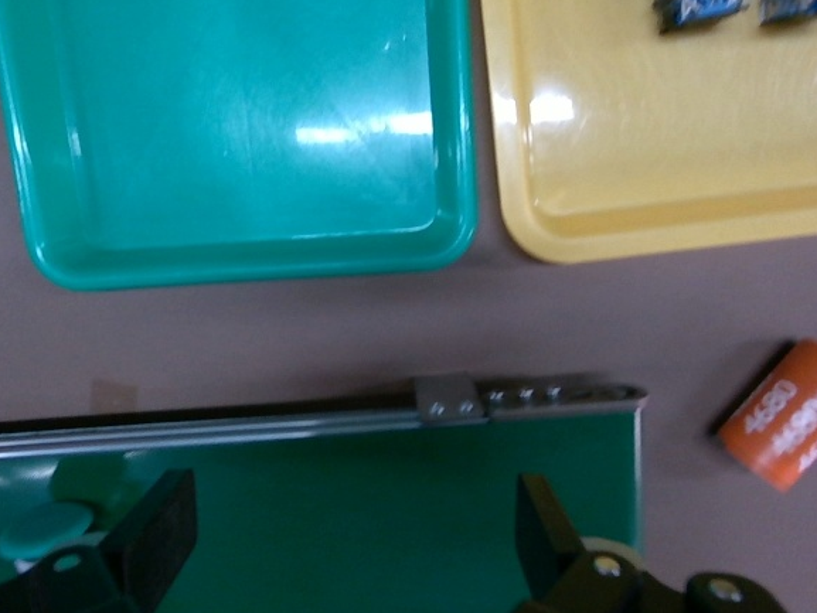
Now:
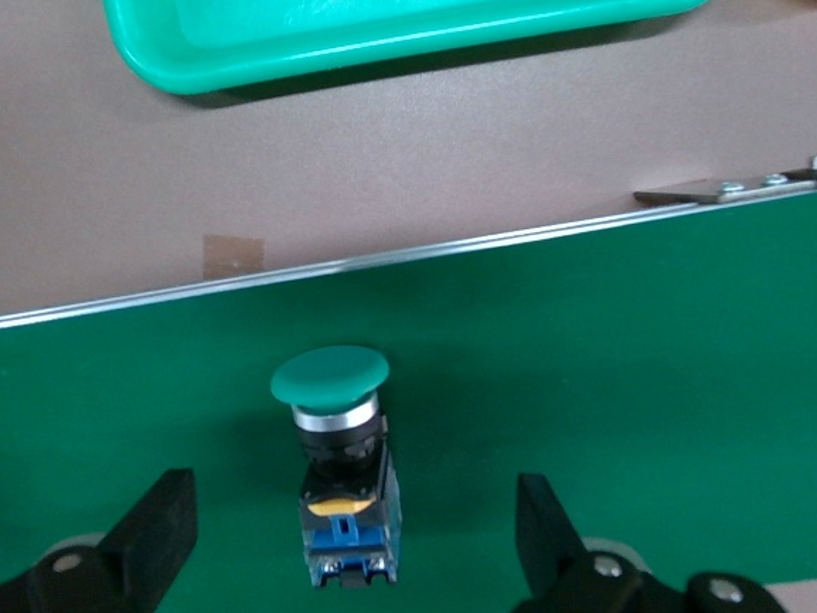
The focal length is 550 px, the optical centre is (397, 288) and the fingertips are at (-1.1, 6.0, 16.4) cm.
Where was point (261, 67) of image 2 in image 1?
[137, 279]
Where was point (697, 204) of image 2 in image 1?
[416, 416]
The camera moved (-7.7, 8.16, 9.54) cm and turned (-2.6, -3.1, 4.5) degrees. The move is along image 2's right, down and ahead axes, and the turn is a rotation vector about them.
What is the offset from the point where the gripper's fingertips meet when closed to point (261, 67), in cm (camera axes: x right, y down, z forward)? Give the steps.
Match in image 1: (137, 279)
Lens distortion: small
Corrected for the turn = (137, 279) rotated by (2.6, 3.1, -4.5) degrees = (171, 273)
Disparity in y = 273 - 67 = 206 px
Pixels from centre = 273 - 288 = -15 px
Depth = (focal length * move down - pixels from centre * move ahead) / disparity = (550 * 8.16 - (-15) * 9.54) / 206 = (4488 - (-143.1)) / 206 = 4631.1 / 206 = 22.5 cm
Right of the camera = (x - centre x) * depth / focal length = (261 - 397) * 22.5 / 550 = -5.6 cm
Down from the camera = (y - centre y) * depth / focal length = (67 - 288) * 22.5 / 550 = -9.0 cm
Offset = (right, down, depth) - fingertips = (-5.6, -9.0, 22.5) - (-1.1, 6.0, 16.4) = (-4.5, -15.0, 6.1) cm
Between the fingers? no
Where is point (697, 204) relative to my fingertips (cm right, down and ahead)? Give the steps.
Match in image 1: (416, 416)
Lens distortion: small
Corrected for the turn = (416, 416) rotated by (2.6, 3.1, -4.5) degrees = (455, 387)
Disparity in x = 455 - 697 = -242 px
Pixels from centre = 455 - 397 = 58 px
Depth = (focal length * move right - pixels from centre * move ahead) / disparity = (550 * (-7.7) - 58 * 9.54) / (-242) = (-4235 - 553.32) / (-242) = -4788.32 / (-242) = 19.8 cm
Right of the camera = (x - centre x) * depth / focal length = (697 - 397) * 19.8 / 550 = 10.8 cm
Down from the camera = (y - centre y) * depth / focal length = (204 - 288) * 19.8 / 550 = -3.0 cm
Offset = (right, down, depth) - fingertips = (10.8, -3.0, 19.8) - (-1.1, 6.0, 16.4) = (11.9, -9.0, 3.4) cm
Between the fingers? no
